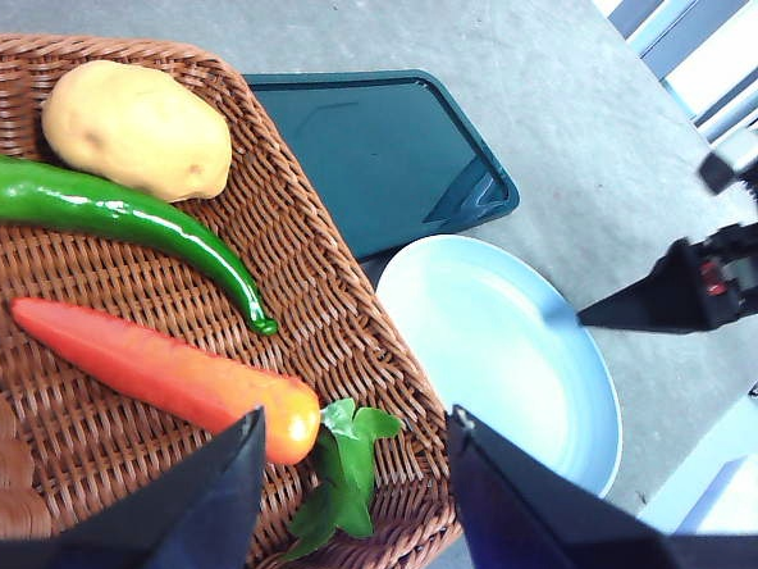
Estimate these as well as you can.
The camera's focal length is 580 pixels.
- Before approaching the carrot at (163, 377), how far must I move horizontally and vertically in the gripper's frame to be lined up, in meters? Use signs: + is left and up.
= [0.082, -0.041]
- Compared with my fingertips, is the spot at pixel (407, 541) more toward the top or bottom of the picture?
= bottom
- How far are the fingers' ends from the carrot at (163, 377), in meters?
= 0.139
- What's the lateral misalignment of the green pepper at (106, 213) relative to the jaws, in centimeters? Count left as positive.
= 12.0
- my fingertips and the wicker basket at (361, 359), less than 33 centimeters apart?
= yes
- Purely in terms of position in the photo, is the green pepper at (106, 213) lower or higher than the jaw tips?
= higher
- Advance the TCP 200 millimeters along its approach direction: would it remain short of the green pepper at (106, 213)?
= no
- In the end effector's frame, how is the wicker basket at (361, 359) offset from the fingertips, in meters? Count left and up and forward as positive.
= [-0.002, -0.057, 0.154]
